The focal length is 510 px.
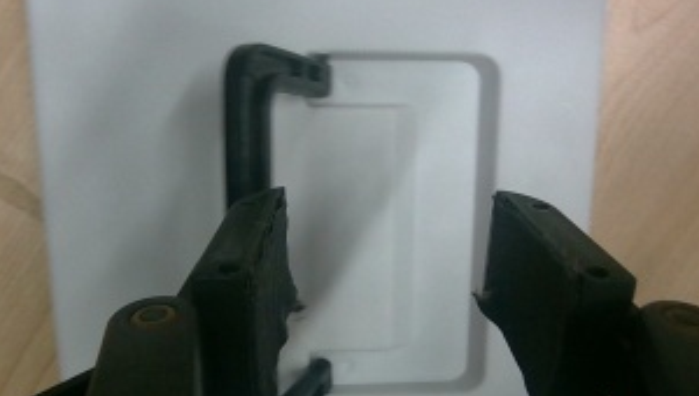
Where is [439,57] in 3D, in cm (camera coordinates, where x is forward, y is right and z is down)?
(15.7, 2.7, -4.3)

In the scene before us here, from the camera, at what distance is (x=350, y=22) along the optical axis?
15.4 cm

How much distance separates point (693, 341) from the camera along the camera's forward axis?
0.066 m

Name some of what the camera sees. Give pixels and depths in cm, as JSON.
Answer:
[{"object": "black handle", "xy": [250, 110], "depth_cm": 11.5}]

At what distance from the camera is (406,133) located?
0.161 m

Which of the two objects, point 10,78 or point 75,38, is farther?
point 10,78

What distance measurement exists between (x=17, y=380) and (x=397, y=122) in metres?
0.175

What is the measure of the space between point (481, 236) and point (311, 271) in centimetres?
5.7

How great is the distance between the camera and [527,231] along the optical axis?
0.091m

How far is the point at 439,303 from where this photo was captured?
16.9 centimetres

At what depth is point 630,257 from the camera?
0.196 m

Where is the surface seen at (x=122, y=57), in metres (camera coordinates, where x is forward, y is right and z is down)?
(0.151, -0.068, -0.042)

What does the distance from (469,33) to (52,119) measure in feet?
0.424

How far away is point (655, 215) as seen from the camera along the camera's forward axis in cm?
19.4

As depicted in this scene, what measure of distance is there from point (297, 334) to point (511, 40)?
11.6 centimetres

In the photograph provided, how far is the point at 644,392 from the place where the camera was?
66mm

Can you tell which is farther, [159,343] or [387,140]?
[387,140]

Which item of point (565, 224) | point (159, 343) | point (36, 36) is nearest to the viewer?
point (159, 343)
